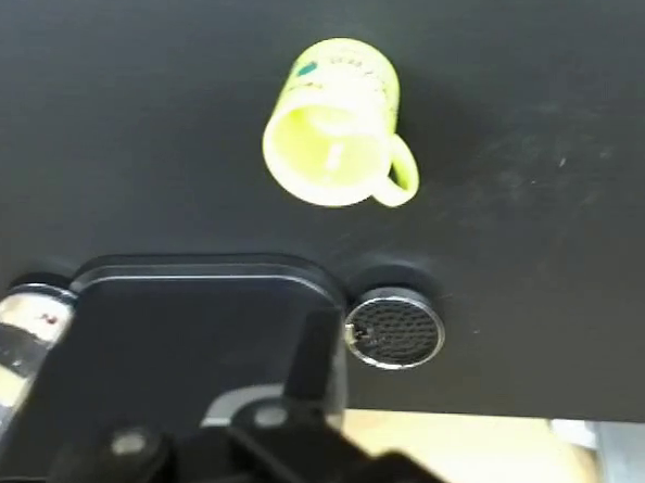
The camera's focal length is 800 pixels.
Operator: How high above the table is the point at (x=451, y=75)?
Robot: Its height is 0.000 m.
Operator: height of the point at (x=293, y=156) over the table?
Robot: It's 0.077 m up.
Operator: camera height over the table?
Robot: It's 0.551 m up.
